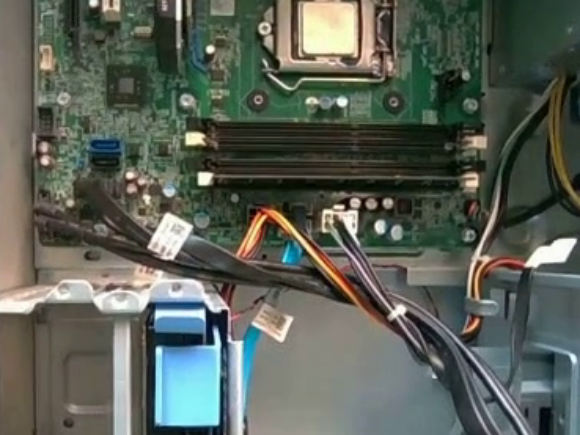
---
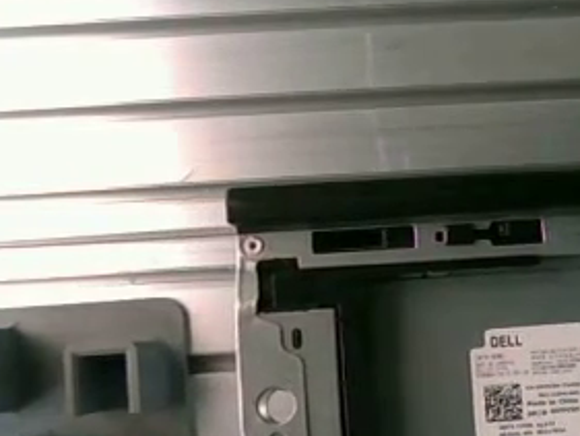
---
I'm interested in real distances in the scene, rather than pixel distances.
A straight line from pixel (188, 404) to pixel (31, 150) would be 0.138 m long.
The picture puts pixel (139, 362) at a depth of 0.342 m.
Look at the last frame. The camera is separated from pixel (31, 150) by 0.403 m.
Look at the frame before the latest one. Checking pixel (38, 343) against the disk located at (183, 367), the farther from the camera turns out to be pixel (38, 343).
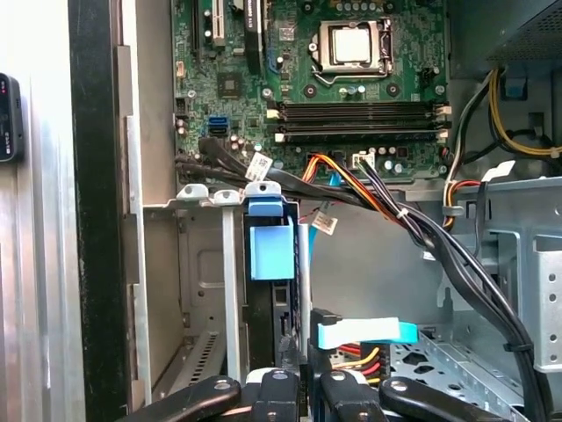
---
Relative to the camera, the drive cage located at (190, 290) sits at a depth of 0.320 m.
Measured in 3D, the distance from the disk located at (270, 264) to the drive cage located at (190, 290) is 0.176 m.
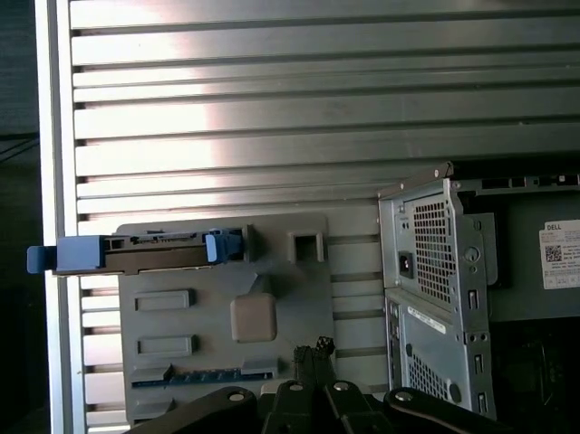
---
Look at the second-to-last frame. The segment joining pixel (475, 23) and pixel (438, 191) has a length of 0.142 m.
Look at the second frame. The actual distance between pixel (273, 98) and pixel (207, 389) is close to 0.138 m.
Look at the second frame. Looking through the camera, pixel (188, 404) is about 0.377 m away.
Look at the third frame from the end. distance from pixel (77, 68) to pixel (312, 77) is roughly 0.109 m
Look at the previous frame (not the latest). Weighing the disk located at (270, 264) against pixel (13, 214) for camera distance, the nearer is the disk located at (270, 264).
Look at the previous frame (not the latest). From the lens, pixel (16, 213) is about 0.318 m away.
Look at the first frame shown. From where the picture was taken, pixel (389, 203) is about 0.346 m away.
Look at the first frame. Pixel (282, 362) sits 0.361 m from the camera.
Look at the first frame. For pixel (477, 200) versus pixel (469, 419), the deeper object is pixel (477, 200).
